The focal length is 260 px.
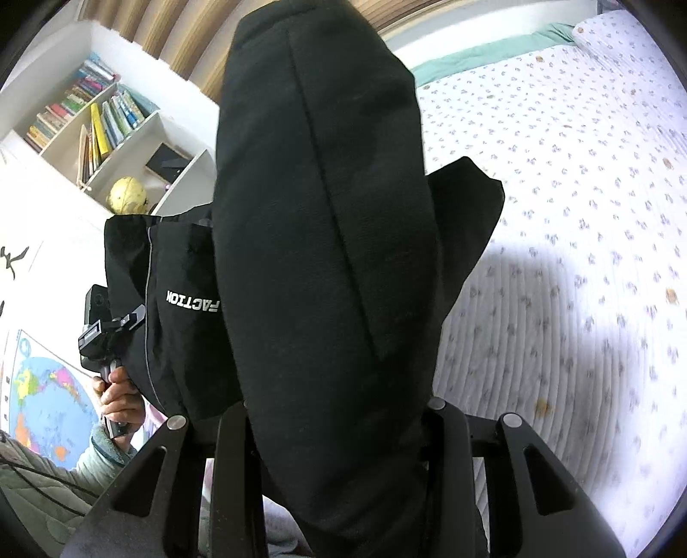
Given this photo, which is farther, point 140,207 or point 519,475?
point 140,207

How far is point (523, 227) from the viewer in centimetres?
28.1

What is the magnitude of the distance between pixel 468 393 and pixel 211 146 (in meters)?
1.562

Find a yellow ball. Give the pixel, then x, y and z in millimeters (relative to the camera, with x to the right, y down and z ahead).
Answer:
(127, 196), at (-1007, -427, 877)

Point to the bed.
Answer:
(580, 215)

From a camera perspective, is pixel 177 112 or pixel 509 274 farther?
pixel 177 112

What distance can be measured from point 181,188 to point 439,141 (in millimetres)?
1451

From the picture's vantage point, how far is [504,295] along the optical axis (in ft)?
0.867

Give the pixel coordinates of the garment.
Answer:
[326, 241]

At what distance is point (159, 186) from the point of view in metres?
1.157

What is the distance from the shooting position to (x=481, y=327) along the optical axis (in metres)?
0.267

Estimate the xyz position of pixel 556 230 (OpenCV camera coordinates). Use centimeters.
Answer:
(26.4, -7.1, 24.1)

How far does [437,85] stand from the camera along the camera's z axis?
1.653 feet

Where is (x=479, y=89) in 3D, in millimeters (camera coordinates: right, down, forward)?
(311, -449, 408)

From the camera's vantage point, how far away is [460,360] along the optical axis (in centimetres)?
26.3

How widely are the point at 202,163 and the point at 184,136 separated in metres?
0.221

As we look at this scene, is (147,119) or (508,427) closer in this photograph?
(508,427)

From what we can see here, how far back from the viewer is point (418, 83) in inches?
21.75

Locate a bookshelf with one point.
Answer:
(99, 125)

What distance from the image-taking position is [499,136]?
13.73 inches

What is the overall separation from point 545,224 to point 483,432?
0.310 metres
